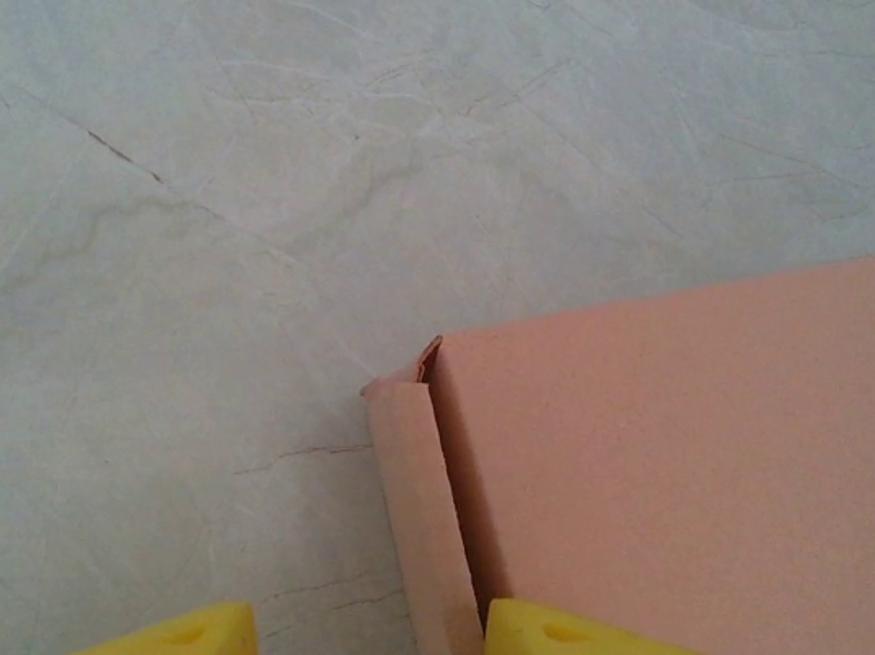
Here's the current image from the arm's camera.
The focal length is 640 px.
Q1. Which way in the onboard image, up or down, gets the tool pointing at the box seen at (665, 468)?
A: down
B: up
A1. B

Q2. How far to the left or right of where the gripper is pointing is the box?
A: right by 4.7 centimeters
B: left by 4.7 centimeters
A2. A

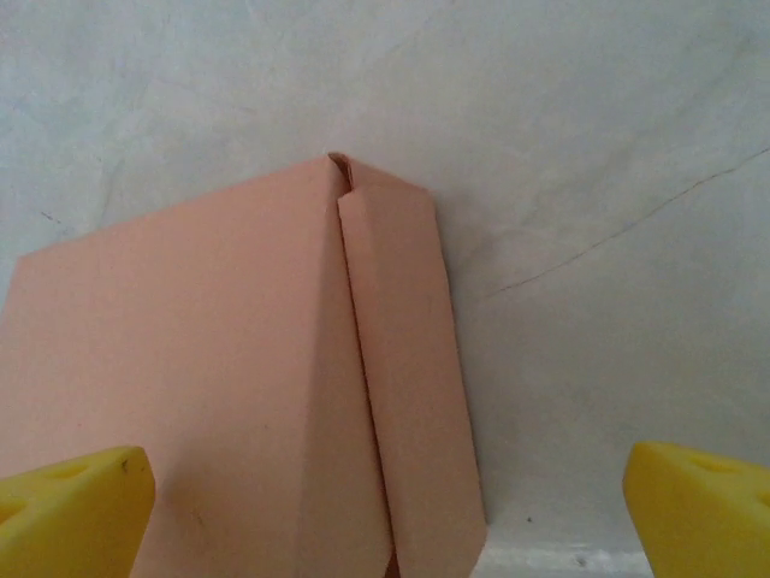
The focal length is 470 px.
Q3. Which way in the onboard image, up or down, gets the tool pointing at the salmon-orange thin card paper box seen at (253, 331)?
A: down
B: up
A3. B

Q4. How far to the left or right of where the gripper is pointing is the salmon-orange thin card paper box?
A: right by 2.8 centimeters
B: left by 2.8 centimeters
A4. B

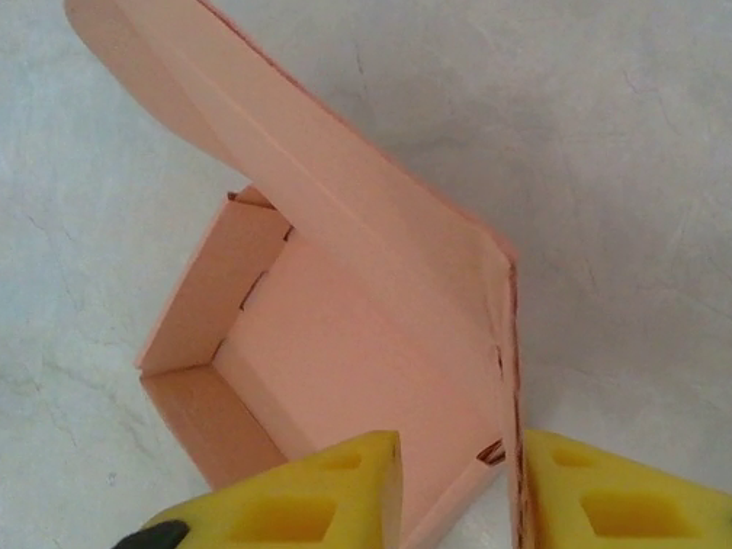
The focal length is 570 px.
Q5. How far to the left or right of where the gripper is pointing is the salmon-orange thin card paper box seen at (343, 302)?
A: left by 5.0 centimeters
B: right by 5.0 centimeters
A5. A

